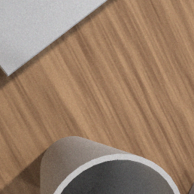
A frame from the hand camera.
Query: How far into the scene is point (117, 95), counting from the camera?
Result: 26.6 centimetres.
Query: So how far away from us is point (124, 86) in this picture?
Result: 26.7 centimetres.
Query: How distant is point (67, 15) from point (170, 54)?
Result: 12.5 centimetres.
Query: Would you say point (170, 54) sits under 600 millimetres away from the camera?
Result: Yes.
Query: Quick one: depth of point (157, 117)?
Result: 27.9 centimetres.
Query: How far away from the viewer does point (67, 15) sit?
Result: 18.8 centimetres.
